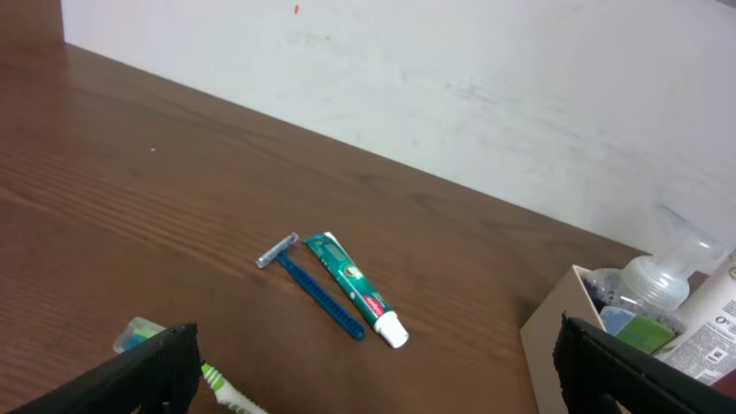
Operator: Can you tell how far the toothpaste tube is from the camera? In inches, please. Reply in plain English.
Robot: Around 12.9 inches.
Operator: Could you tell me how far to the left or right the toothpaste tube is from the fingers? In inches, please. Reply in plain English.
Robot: My estimate is 0.5 inches to the left.
